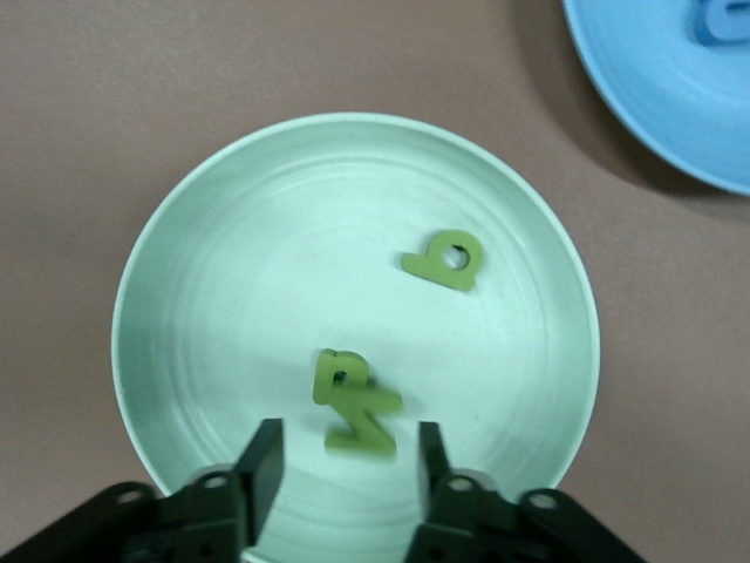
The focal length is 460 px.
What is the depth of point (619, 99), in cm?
17.3
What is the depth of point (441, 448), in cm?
13.9
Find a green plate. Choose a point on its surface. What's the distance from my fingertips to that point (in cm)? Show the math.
Where the fingertips would meet: at (350, 458), depth ≈ 16.4 cm
Green plate: at (264, 264), depth ≈ 19.7 cm
Forward = object depth − fingertip depth = 19.7 − 16.4 = 3.3 cm
Right of the fingertips ≈ -3.9 cm
Down from the fingertips ≈ -7.2 cm
Total distance = √(forward² + right² + down²) = √(3.3² + (-3.9)² + (-7.2)²) = 8.8 cm
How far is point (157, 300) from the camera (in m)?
0.189
